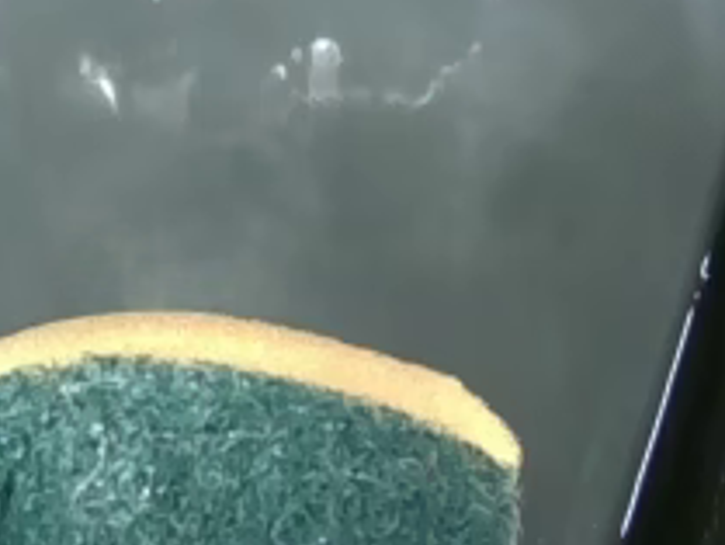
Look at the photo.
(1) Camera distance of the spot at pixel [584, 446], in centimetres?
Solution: Somewhere near 20.0 cm.
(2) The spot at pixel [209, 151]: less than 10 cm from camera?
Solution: Nope
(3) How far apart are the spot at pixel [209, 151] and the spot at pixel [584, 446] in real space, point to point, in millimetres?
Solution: My estimate is 81 mm.
